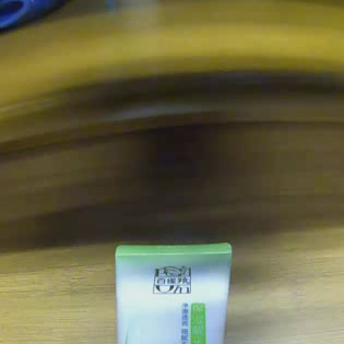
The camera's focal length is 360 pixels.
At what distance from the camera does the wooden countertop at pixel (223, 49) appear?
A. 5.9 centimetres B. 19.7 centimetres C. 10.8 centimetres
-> C
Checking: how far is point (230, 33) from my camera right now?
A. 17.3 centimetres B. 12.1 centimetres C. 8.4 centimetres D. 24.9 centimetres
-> B
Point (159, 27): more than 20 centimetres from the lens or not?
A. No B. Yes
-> A
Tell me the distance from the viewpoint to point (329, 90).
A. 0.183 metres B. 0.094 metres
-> B
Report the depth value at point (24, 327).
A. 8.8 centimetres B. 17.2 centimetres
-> B
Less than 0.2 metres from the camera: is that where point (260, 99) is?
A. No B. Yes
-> B
